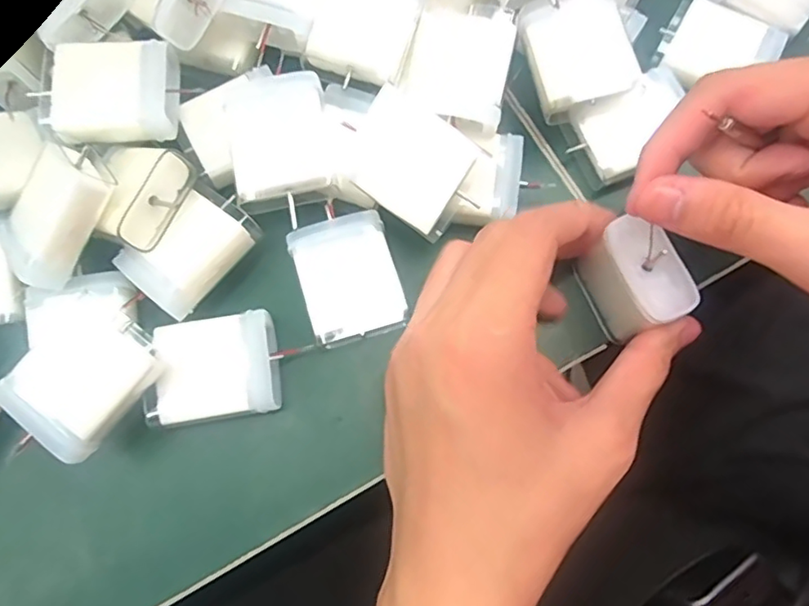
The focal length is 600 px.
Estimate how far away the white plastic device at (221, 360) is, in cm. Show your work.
Edge pixels: (143, 397), (282, 397)
Real span ≈ 5.7 cm
Span in pixels = 282 - 143 = 139 px
Distance from the camera = focal length × real span / span in pixels = 600 × 5.7 / 139 = 24.6 cm
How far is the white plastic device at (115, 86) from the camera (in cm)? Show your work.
Edge pixels: (50, 94), (179, 94)
Real span ≈ 5.5 cm
Span in pixels = 179 - 50 = 129 px
Distance from the camera = focal length × real span / span in pixels = 600 × 5.5 / 129 = 25.6 cm
